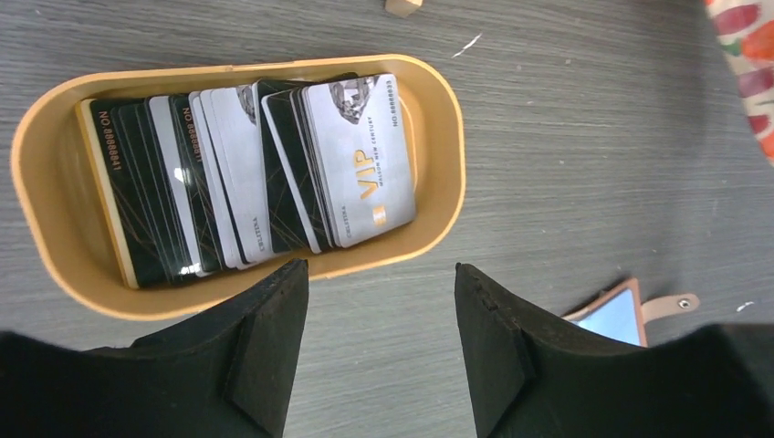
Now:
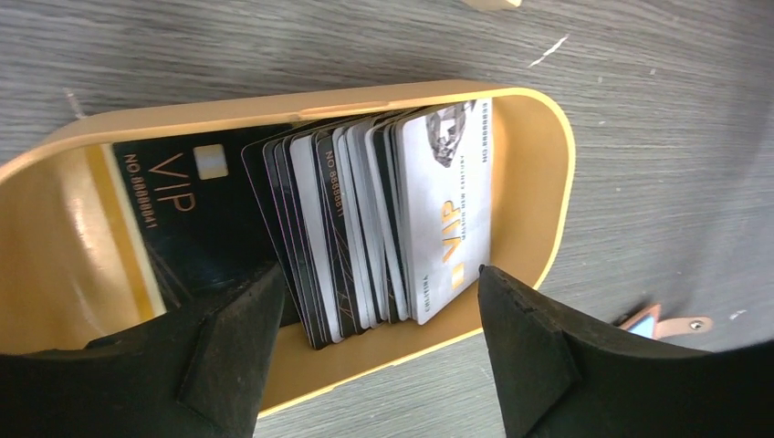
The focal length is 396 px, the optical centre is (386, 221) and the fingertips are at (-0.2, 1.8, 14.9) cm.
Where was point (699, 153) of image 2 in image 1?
[638, 133]
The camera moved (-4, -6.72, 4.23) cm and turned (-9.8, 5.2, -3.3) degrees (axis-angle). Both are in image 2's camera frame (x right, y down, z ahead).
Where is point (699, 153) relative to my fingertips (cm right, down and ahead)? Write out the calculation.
Match in image 1: (638, 133)
Lens distortion: small
With the camera's turn undone = (638, 133) rotated by (9.8, -5.2, 3.3) degrees = (607, 79)
Parallax in x = 607 − 699 = -92 px
Pixels from centre = 607 − 386 = 221 px
Depth = (focal length × move right − pixels from centre × move ahead) / parallax = (396 × (-4) − 221 × 4.23) / (-92) = (-1584 − 934.83) / (-92) = -2518.83 / (-92) = 27.4 cm
Right of the camera ≈ 22.0 cm
Down from the camera ≈ -4.8 cm
Offset = (right, down, depth) − fingertips = (22.0, -4.8, 27.4) − (-0.2, 1.8, 14.9) = (22.2, -6.6, 12.5) cm
Between the fingers? no
